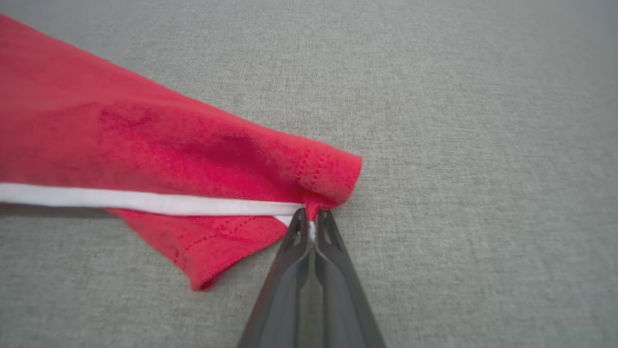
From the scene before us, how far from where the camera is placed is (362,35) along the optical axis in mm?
161

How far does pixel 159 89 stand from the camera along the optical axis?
0.123 metres

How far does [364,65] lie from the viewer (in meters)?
0.143

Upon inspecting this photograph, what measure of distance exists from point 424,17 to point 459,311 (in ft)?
0.664

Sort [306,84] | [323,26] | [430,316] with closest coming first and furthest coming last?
[430,316] → [306,84] → [323,26]

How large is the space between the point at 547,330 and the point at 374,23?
7.56 inches

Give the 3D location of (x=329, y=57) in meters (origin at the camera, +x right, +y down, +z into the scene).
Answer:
(0.013, -0.071, 0.146)

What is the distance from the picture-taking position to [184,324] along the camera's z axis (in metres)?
0.077

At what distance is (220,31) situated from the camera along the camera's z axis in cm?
15.9

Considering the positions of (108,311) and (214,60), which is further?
(214,60)

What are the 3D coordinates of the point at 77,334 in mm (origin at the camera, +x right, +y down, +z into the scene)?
(-77, 55, 74)

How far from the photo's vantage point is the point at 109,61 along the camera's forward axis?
13.9 cm

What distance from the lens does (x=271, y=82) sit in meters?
0.132

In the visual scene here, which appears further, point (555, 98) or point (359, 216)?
point (555, 98)

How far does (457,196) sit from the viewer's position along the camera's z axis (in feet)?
0.328

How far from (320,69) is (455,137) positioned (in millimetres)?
82

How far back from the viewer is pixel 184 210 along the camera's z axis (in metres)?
0.092

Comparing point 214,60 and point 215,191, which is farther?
point 214,60

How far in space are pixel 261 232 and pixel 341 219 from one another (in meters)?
0.031

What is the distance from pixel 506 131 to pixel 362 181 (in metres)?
0.085

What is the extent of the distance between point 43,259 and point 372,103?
6.22 inches

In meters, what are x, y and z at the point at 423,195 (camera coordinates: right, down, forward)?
(0.049, 0.010, 0.100)

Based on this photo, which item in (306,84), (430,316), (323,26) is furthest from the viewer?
(323,26)
